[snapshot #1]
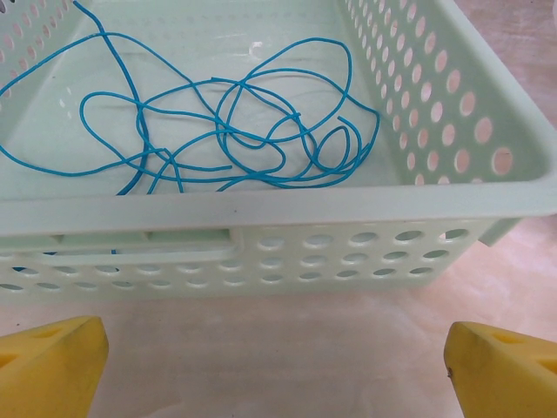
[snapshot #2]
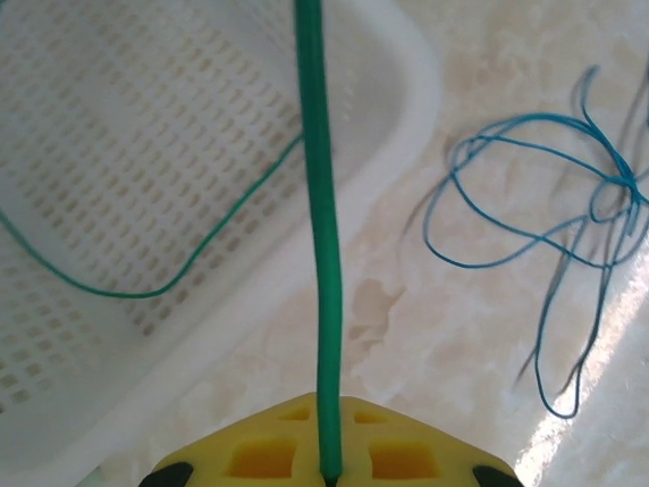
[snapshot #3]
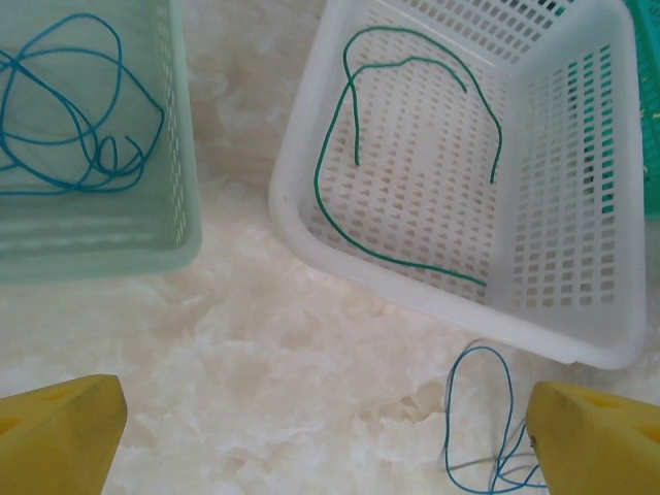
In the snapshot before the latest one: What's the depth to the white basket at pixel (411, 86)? 16cm
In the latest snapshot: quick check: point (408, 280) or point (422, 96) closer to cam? Point (408, 280)
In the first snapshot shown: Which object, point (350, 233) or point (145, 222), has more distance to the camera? Point (350, 233)
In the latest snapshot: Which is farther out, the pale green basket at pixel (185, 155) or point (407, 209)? Point (407, 209)
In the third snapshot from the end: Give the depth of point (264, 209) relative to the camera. 8cm
